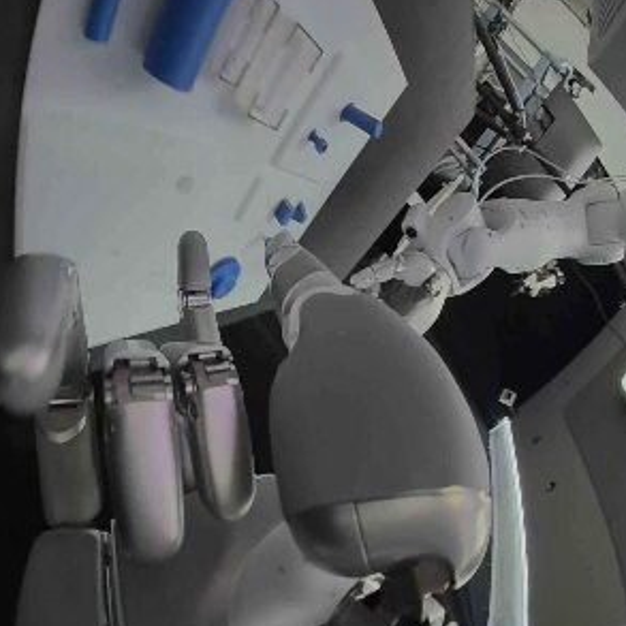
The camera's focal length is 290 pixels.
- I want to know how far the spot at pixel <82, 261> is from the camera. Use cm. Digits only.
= 17.3
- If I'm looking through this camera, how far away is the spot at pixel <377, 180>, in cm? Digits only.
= 51.5
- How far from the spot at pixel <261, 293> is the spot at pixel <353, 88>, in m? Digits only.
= 0.309
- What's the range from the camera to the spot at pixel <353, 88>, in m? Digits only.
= 0.273
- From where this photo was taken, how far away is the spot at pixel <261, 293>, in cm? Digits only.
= 49.6
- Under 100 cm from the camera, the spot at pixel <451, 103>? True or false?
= true
